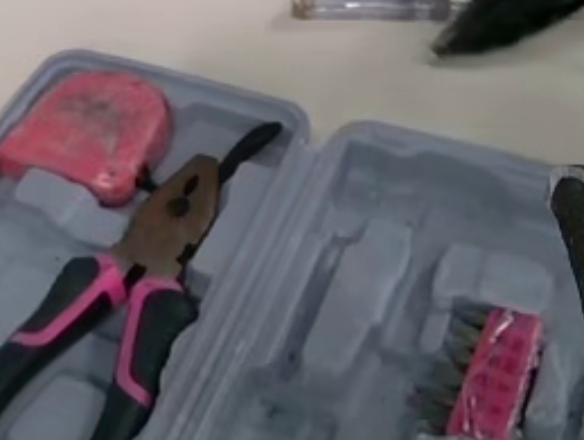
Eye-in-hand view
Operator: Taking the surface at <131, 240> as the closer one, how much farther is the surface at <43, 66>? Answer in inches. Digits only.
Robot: 2.0
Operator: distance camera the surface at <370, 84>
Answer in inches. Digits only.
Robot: 15.0
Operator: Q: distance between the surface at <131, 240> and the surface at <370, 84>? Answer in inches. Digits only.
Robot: 5.1
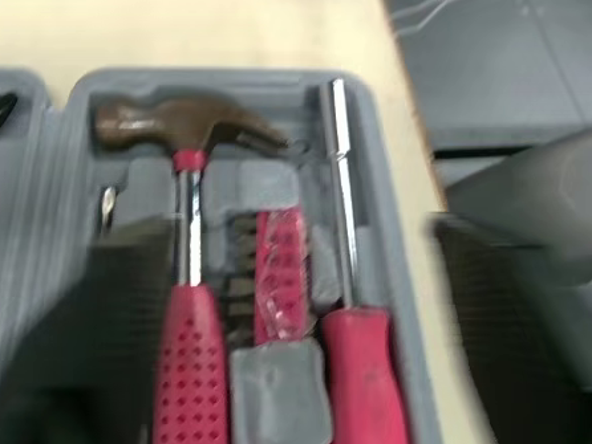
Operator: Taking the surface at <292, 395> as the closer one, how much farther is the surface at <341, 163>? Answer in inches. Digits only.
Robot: 1.6
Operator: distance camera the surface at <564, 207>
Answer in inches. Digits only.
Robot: 13.1
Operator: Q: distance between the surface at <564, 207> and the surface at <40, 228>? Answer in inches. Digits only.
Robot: 11.8
